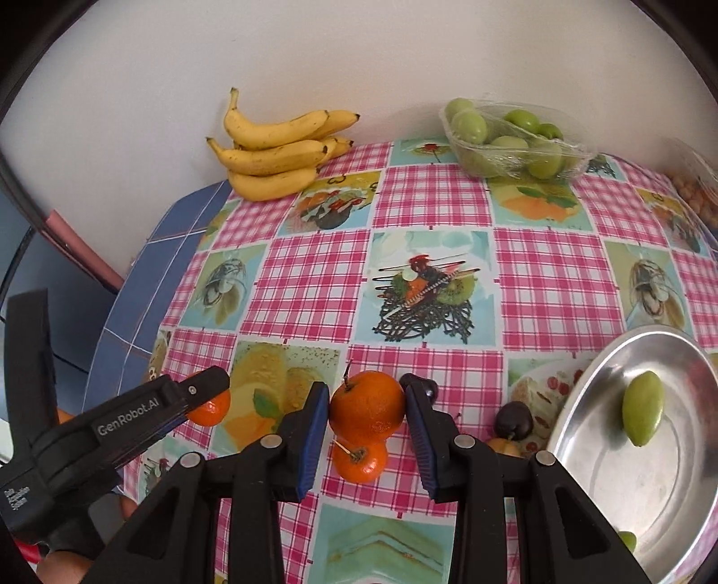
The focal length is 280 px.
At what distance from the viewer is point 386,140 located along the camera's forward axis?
14.57 inches

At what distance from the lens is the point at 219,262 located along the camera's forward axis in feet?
1.096

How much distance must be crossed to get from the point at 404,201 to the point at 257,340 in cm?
21.6

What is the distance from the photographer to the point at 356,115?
0.323 meters

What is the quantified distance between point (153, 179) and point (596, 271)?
0.853 metres

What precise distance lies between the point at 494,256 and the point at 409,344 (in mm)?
114

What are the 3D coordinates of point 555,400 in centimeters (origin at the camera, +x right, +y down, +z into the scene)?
(14.0, 6.2, 16.0)

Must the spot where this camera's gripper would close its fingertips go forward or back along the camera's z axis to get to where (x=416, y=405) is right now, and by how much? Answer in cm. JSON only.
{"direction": "back", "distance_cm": 3.5}

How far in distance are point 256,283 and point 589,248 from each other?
0.359 metres

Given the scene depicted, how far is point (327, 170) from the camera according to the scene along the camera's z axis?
371 millimetres

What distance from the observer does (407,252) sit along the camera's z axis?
255mm

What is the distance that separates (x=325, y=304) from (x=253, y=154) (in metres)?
0.268

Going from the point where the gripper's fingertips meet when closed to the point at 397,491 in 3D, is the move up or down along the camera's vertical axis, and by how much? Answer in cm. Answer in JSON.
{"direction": "down", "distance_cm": 8.6}

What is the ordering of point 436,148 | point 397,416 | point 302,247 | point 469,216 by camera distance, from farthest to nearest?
point 436,148, point 302,247, point 469,216, point 397,416

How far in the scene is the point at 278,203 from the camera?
365mm

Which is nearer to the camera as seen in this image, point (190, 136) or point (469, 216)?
point (469, 216)

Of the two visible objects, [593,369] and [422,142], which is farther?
[422,142]

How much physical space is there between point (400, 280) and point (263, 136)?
28.8 centimetres

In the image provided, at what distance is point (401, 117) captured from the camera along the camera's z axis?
0.333m

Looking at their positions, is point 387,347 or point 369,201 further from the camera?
point 369,201

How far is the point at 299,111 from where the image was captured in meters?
0.341

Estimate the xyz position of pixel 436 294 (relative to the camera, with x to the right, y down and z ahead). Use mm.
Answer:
(61, -18, 227)

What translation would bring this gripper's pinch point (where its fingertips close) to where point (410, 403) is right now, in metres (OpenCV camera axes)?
(0.017, -0.002, -0.026)

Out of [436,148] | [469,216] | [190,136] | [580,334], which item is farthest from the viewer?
[190,136]

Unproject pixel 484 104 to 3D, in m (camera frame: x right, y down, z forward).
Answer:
(0.154, -0.270, 0.249)

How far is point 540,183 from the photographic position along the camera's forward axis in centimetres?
25.4

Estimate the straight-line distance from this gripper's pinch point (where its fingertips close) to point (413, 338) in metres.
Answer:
0.096
